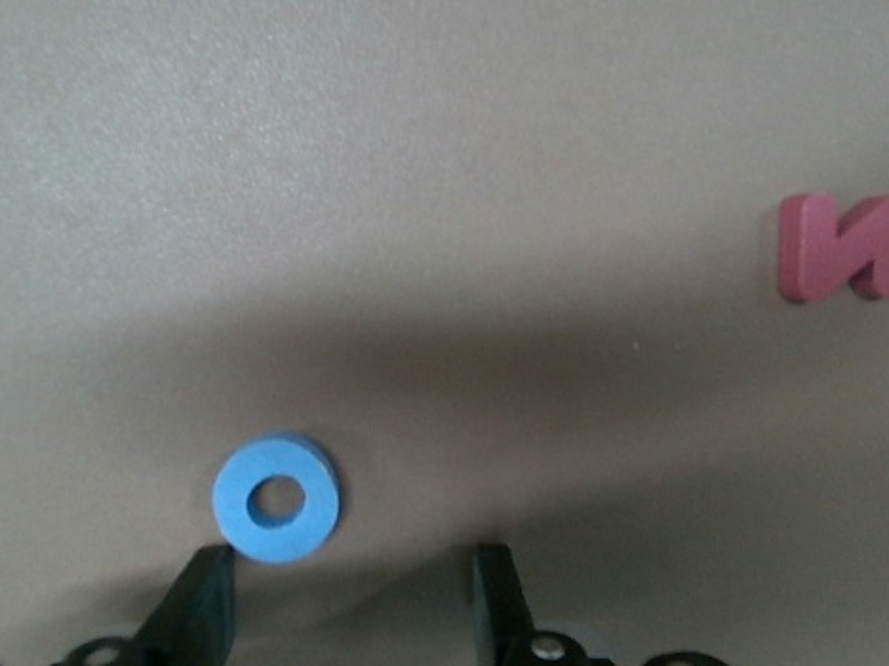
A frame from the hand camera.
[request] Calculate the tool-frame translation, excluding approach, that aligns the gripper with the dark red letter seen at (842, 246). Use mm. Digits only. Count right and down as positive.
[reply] [+104, -75]
